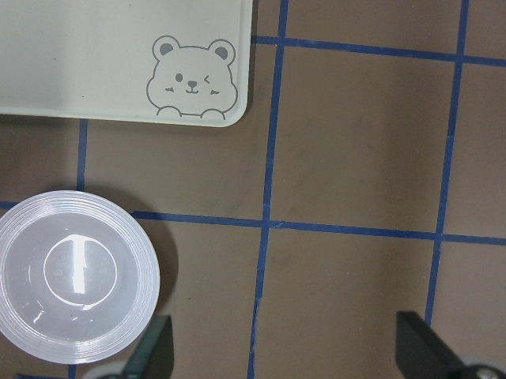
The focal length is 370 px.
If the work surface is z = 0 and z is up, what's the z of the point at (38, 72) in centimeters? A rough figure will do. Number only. 0
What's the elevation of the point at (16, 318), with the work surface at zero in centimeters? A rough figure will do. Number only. 3
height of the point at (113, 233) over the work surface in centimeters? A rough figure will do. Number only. 2
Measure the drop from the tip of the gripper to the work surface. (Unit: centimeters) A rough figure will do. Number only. 33
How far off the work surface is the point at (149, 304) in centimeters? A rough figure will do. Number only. 3
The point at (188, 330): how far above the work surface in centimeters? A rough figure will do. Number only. 0
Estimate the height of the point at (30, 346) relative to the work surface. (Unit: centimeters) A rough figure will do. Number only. 3
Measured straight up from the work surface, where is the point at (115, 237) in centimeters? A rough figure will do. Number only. 2
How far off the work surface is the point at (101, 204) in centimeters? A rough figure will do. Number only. 3
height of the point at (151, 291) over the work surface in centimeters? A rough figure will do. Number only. 3
